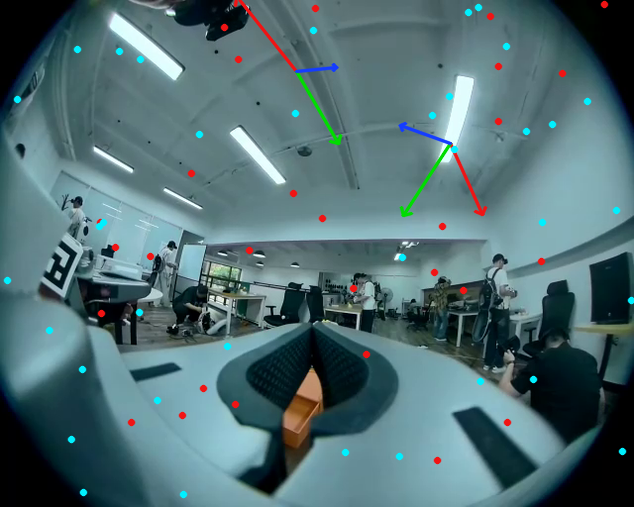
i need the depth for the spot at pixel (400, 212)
Depth: 272 cm.

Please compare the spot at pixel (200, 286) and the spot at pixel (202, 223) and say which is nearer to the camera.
The spot at pixel (200, 286) is closer.

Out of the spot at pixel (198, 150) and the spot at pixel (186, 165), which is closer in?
Pretty sure it's the spot at pixel (198, 150).

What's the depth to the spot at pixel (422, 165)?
Roughly 229 cm.

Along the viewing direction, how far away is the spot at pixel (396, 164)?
246 cm.

